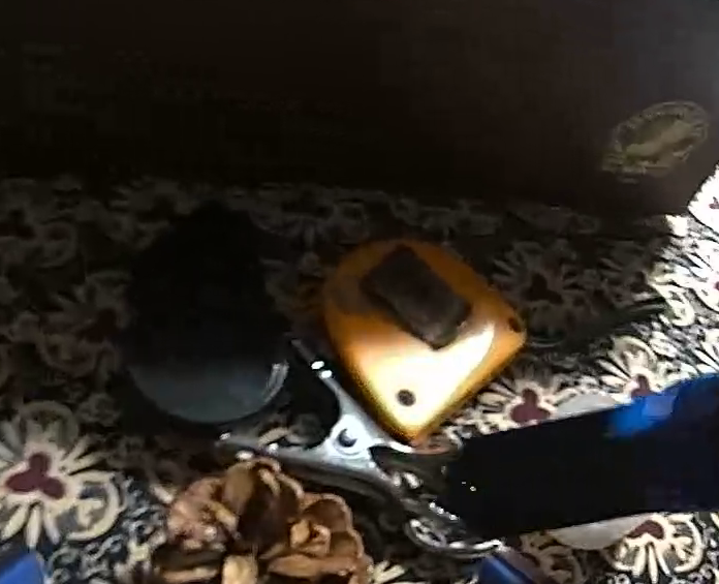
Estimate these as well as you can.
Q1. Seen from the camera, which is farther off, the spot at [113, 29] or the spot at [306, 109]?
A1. The spot at [306, 109] is farther.

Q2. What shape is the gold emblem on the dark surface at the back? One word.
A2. Oval

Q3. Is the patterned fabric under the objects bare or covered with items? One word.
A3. Covered

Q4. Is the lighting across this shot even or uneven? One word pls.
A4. Uneven

